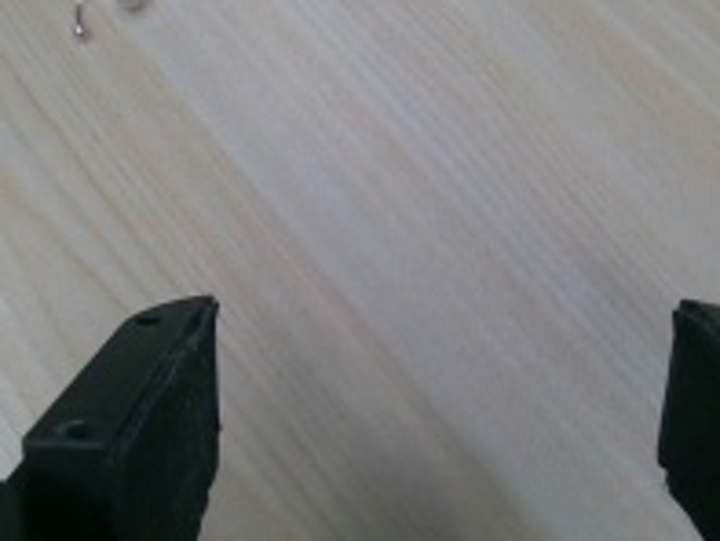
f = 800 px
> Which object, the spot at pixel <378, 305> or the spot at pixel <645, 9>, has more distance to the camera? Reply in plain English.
For the spot at pixel <378, 305> versus the spot at pixel <645, 9>, the deeper object is the spot at pixel <645, 9>.
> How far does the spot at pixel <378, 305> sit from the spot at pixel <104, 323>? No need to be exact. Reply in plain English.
The distance of the spot at pixel <104, 323> from the spot at pixel <378, 305> is about 5 centimetres.
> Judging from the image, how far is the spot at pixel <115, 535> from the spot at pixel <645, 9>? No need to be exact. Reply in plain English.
The distance from the spot at pixel <115, 535> to the spot at pixel <645, 9> is 15 centimetres.
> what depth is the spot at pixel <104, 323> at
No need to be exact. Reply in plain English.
The distance from the camera to the spot at pixel <104, 323> is 14 centimetres.
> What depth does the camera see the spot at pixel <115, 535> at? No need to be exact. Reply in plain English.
From where the picture was taken, the spot at pixel <115, 535> is about 7 centimetres away.
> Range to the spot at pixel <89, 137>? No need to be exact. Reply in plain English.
The picture puts the spot at pixel <89, 137> at a depth of 15 centimetres.
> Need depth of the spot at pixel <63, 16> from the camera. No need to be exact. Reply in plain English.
In this image, the depth of the spot at pixel <63, 16> is roughly 16 centimetres.
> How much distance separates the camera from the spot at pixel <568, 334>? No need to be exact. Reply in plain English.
The spot at pixel <568, 334> has a depth from the camera of 15 centimetres.
